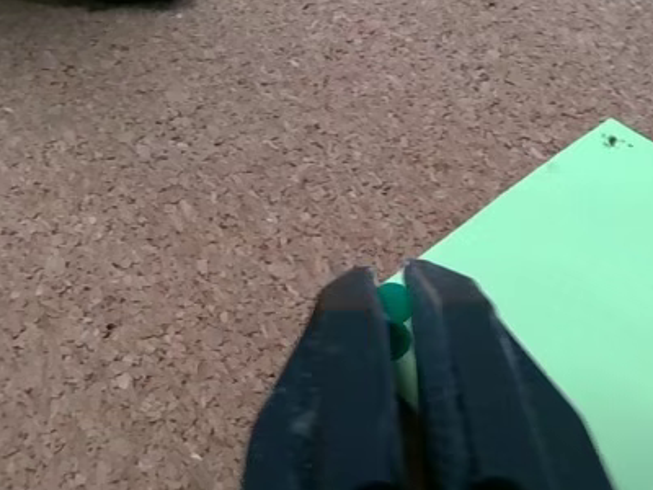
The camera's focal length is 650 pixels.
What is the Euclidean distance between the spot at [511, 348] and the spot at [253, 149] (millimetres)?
74

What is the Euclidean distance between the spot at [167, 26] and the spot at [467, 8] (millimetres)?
76

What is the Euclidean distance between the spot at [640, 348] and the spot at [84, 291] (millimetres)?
95

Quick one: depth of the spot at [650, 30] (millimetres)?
151

